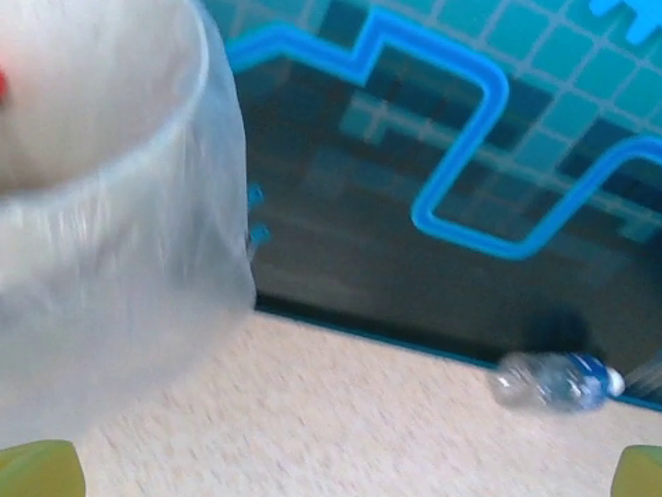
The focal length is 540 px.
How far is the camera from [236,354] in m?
0.477

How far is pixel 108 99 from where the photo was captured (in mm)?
286

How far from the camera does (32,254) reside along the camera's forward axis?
13.2 centimetres

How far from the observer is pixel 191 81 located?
0.650ft

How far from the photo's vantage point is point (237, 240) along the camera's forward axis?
0.179 metres

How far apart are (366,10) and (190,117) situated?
20.8 cm

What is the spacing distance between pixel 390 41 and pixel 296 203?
0.151m

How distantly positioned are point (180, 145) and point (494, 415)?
1.602ft

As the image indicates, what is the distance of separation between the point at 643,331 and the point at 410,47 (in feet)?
1.414

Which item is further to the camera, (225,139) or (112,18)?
(112,18)

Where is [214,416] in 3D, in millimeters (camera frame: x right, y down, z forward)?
(-95, 136, 429)

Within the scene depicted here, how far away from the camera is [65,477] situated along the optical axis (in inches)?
3.46

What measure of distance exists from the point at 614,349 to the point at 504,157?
0.324m

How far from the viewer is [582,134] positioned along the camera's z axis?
408 mm

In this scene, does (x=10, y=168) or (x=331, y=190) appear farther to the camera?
(x=331, y=190)

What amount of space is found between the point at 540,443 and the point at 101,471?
1.398 ft

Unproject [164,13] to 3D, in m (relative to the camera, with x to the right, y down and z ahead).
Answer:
(-0.073, -0.103, 0.240)

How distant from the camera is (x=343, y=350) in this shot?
531 millimetres

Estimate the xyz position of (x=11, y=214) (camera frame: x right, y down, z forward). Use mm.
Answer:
(-74, -8, 125)

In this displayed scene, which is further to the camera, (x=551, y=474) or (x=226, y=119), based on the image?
(x=551, y=474)

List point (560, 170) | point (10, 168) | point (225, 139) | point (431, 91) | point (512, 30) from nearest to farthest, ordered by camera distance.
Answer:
point (225, 139) < point (10, 168) < point (512, 30) < point (431, 91) < point (560, 170)

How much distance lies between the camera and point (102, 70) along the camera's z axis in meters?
0.285

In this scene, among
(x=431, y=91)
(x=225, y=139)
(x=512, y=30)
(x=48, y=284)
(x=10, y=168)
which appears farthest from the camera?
(x=431, y=91)
